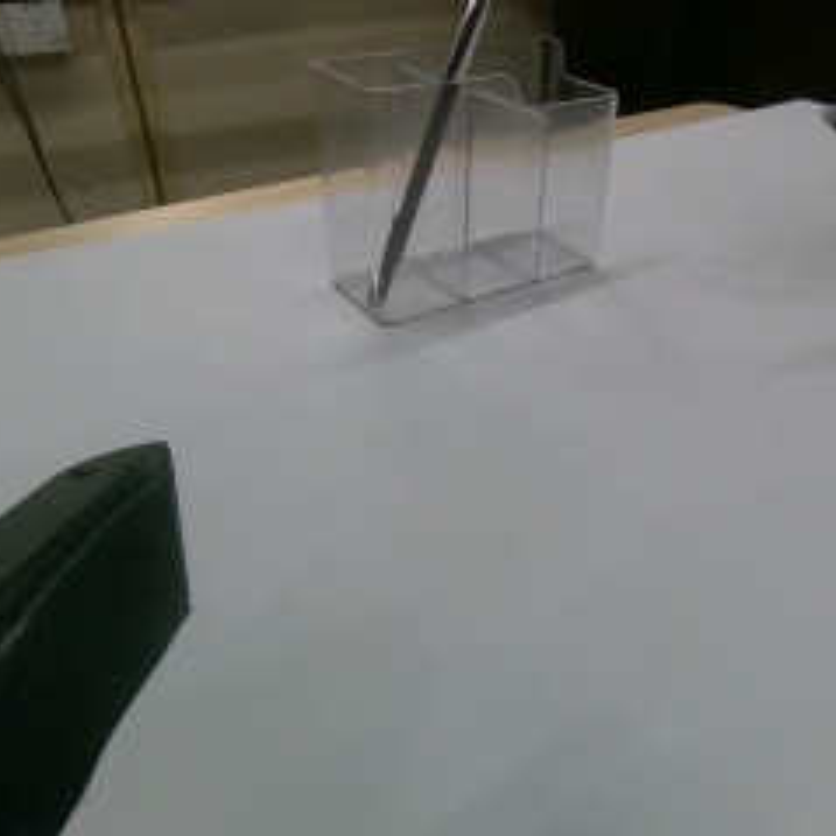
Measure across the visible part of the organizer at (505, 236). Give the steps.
True span ≈ 13.1 cm
Edge pixels: (323, 193), (605, 168)
Span in the image = sqrt((605 - 323)^2 + (193 - 168)^2) = 283 px
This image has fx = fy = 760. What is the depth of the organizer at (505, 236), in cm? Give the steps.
Distance = focal length * true span / span in the image = 760 * 13.1 / 283 = 35.2 cm
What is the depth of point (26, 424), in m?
0.277
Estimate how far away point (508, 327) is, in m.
0.340
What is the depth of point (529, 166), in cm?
33.3
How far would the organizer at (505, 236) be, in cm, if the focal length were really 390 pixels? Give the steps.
Distance = focal length * true span / span in the image = 390 * 13.1 / 283 = 18.1 cm
